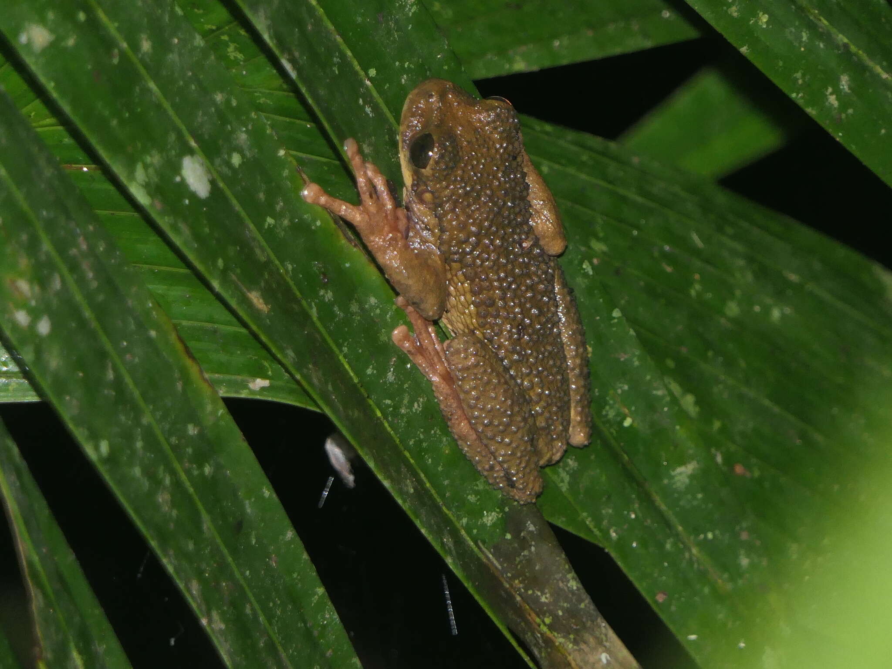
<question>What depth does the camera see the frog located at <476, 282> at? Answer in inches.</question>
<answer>~5.4 in</answer>
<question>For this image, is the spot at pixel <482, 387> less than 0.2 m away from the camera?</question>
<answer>yes</answer>
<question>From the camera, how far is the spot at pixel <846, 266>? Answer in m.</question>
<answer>~0.149 m</answer>
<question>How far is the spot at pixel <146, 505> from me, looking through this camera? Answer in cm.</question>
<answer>~9.5 cm</answer>
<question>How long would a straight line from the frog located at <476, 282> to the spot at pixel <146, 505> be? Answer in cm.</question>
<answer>~5.8 cm</answer>
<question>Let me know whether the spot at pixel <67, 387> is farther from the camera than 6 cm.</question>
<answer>yes</answer>
